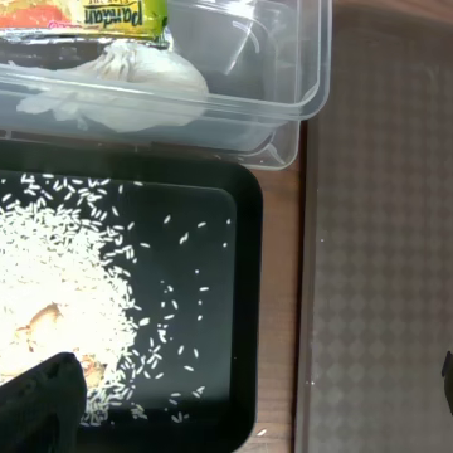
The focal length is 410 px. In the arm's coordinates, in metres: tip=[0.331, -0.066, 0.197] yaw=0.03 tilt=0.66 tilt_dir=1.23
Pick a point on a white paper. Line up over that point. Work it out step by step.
White paper: at (127, 87)
Where the gripper would land: (181, 316)
Error right in the image ≈ -0.040 m
Error up in the image ≈ 0.120 m
Image right, in the arm's axes = (cos(yaw), sin(yaw)) = (cos(0.03), sin(0.03)) = (1.000, 0.030)
Image up, in the arm's axes = (-sin(yaw), cos(yaw)) = (-0.030, 1.000)
Move = error right · image right + error up · image up = -0.040 · (1.000, 0.030) + 0.120 · (-0.030, 1.000) = (-0.044, 0.119) m
Goal = tip + move = (0.331, -0.066) + (-0.044, 0.119) = (0.287, 0.053) m
Distance to move = √((-0.044)² + 0.119²) = 0.127 m
Lined up before the move (within 0.02 m)? 0.127 ≥ 0.02, so no
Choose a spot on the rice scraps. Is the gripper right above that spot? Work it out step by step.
Rice scraps: at (5, 290)
Where the gripper would land: (181, 316)
Error right in the image ≈ -0.115 m
Error up in the image ≈ 0.016 m
Image right, in the arm's axes = (cos(yaw), sin(yaw)) = (cos(0.03), sin(0.03)) = (1.000, 0.030)
Image up, in the arm's axes = (-sin(yaw), cos(yaw)) = (-0.030, 1.000)
Move = error right · image right + error up · image up = -0.115 · (1.000, 0.030) + 0.016 · (-0.030, 1.000) = (-0.115, 0.013) m
Goal = tip + move = (0.331, -0.066) + (-0.115, 0.013) = (0.216, -0.053) m
Distance to move = √((-0.115)² + 0.013²) = 0.116 m
Lined up (within 0.02 m)? 0.116 ≥ 0.02, so no
